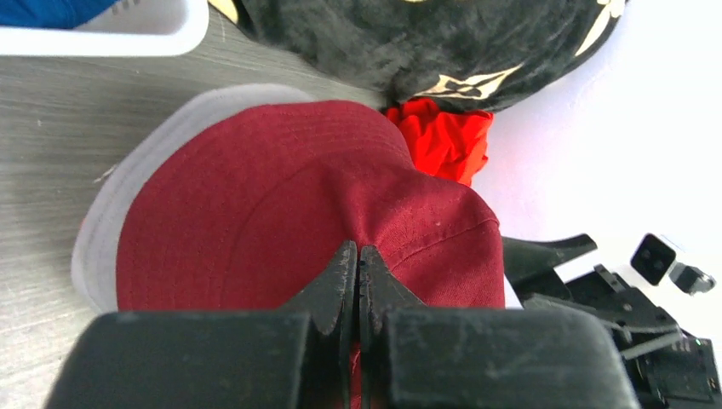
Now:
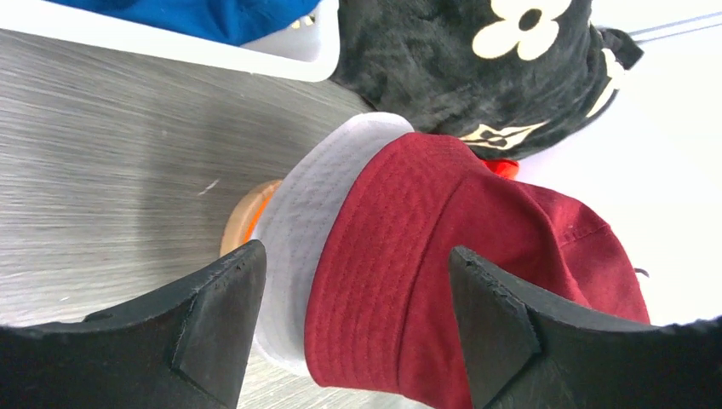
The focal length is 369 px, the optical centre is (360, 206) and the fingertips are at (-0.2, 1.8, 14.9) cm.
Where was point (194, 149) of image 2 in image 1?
[82, 136]
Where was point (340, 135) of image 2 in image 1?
[180, 116]
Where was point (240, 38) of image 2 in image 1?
[68, 18]
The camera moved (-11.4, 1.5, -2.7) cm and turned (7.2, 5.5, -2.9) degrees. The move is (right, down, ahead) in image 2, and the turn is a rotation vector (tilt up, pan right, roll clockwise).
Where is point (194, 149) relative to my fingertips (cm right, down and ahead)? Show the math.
In image 1: (82, 136)
Lens distortion: small
Corrected for the turn = (82, 136) rotated by (-7.2, -5.5, 2.9) degrees = (31, 164)
Parallax in x = 31 - 194 = -163 px
Pixels from centre = 31 - 360 = -329 px
Depth = (focal length × move right - pixels from centre × move ahead) / parallax = (369 × (-11.4) - (-329) × (-2.7)) / (-163) = (-4206.6 - 888.3) / (-163) = -5094.9 / (-163) = 31.3 cm
Right of the camera = (x - centre x) × depth / focal length = (194 - 360) × 31.3 / 369 = -14.1 cm
Down from the camera = (y - centre y) × depth / focal length = (149 - 206) × 31.3 / 369 = -4.8 cm
Offset = (right, down, depth) - fingertips = (-14.1, -4.8, 31.3) - (-0.2, 1.8, 14.9) = (-13.9, -6.6, 16.4) cm
If I closed now, would that point be between the fingertips? no
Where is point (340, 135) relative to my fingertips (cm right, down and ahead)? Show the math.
In image 1: (180, 116)
Lens distortion: small
Corrected for the turn = (180, 116) rotated by (-7.2, -5.5, 2.9) degrees = (143, 150)
Parallax in x = 143 - 340 = -197 px
Pixels from centre = 143 - 360 = -217 px
Depth = (focal length × move right - pixels from centre × move ahead) / parallax = (369 × (-11.4) - (-217) × (-2.7)) / (-197) = (-4206.6 - 585.9) / (-197) = -4792.5 / (-197) = 24.3 cm
Right of the camera = (x - centre x) × depth / focal length = (340 - 360) × 24.3 / 369 = -1.3 cm
Down from the camera = (y - centre y) × depth / focal length = (135 - 206) × 24.3 / 369 = -4.7 cm
Offset = (right, down, depth) - fingertips = (-1.3, -4.7, 24.3) - (-0.2, 1.8, 14.9) = (-1.1, -6.5, 9.4) cm
If I closed now, would that point be between the fingertips? no
